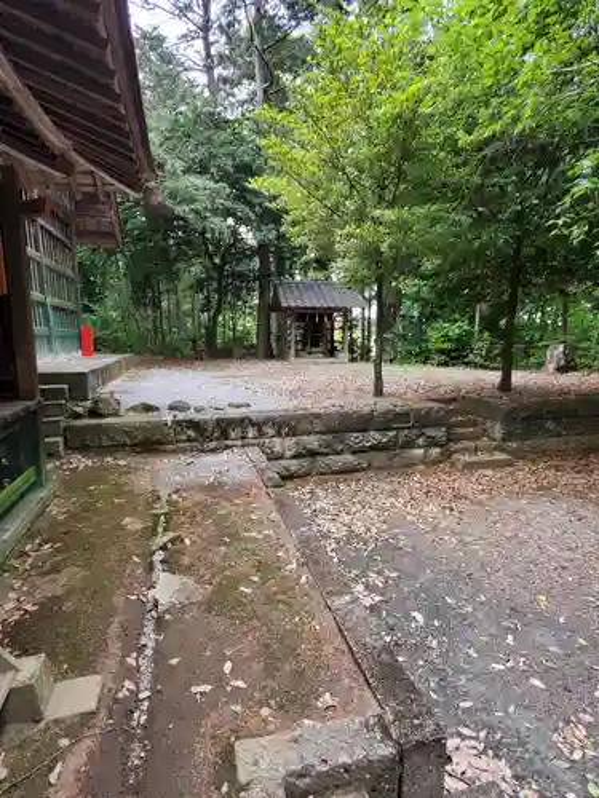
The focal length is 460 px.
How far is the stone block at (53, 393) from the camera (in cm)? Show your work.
Edges: (39, 392), (68, 392)
Actual size across the view ~ 26.0 cm
Size in the image = 68 - 39 = 29 px
Distance = focal length * actual size / size in the image = 460 * 26.0 / 29 = 412.4 cm
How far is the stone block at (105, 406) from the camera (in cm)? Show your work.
Edges: (89, 406), (121, 405)
Actual size across the view ~ 29.3 cm
Size in the image = sqrt((121 - 89)**2 + (406 - 405)**2) = 32 px
Distance = focal length * actual size / size in the image = 460 * 29.3 / 32 = 421.2 cm
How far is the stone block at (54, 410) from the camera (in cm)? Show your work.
Edges: (42, 409), (67, 409)
Actual size across the view ~ 21.0 cm
Size in the image = 67 - 42 = 25 px
Distance = focal length * actual size / size in the image = 460 * 21.0 / 25 = 386.4 cm
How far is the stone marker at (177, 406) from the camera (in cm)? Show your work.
Edges: (167, 405), (191, 407)
Actual size across the view ~ 23.8 cm
Size in the image = sqrt((191 - 167)**2 + (407 - 405)**2) = 24 px
Distance = focal length * actual size / size in the image = 460 * 23.8 / 24 = 456.2 cm
